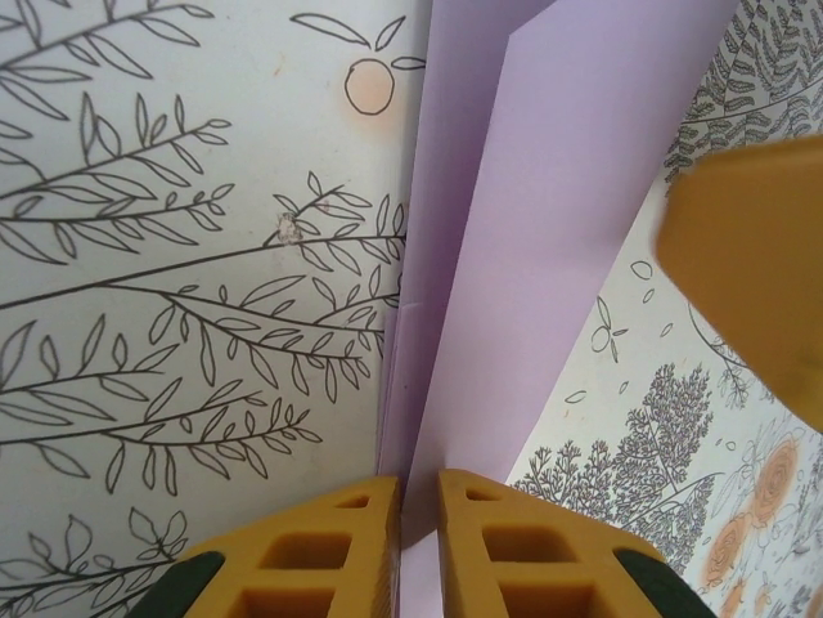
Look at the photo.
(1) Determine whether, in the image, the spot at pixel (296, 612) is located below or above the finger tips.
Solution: Below.
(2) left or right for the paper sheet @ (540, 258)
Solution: Right.
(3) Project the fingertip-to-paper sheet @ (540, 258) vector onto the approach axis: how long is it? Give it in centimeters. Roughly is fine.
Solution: 2 centimeters.
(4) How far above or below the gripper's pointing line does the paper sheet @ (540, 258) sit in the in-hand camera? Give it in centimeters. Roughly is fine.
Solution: Up 4 centimeters.
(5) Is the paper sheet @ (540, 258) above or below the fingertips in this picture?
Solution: Above.
